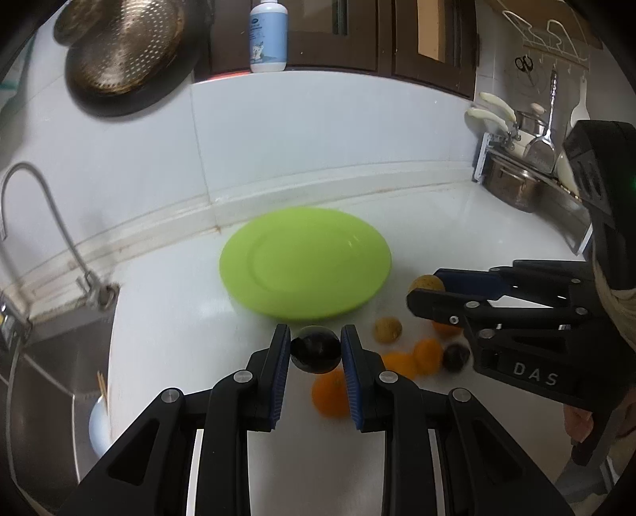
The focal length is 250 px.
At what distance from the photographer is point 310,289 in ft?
0.918

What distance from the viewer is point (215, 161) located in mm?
336

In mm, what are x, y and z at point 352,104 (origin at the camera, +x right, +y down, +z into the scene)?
(68, -293, 360)

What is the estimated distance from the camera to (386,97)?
0.370 meters

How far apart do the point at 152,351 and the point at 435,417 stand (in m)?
0.272

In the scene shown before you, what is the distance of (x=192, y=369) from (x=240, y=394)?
0.589 feet

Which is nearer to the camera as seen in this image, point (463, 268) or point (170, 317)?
point (170, 317)

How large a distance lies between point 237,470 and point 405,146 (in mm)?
571

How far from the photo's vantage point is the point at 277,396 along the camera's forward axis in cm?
7.7

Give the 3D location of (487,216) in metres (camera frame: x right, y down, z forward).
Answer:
(0.388, -0.117, 0.442)

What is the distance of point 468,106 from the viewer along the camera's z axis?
44.5 centimetres

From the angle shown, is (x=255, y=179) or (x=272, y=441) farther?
(x=255, y=179)

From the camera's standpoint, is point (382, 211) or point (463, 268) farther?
point (382, 211)

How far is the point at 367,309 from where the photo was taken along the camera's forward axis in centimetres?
26.4

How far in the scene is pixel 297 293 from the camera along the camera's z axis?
0.276 metres

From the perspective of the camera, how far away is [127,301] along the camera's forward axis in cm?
27.0

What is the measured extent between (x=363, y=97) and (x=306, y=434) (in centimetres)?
49.3

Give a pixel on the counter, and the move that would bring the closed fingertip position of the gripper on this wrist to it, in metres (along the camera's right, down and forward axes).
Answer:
(179, 337), offset (-0.150, 0.042, 0.102)
